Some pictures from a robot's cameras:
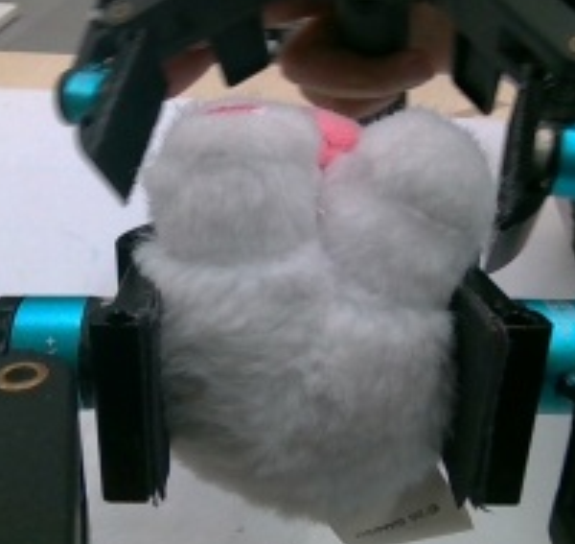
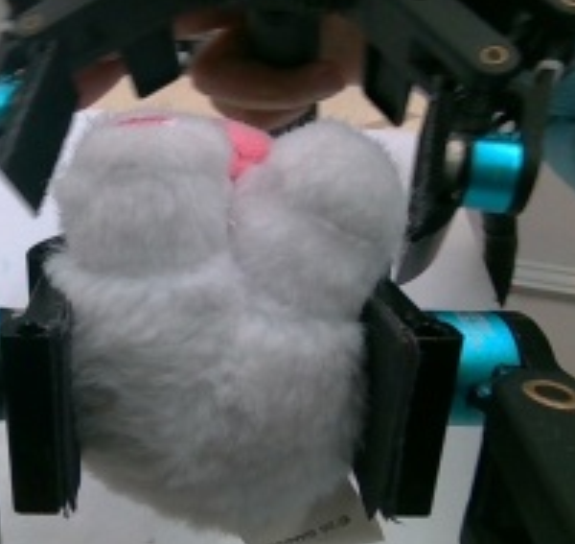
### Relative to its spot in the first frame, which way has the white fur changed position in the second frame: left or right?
left

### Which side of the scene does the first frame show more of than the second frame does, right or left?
left

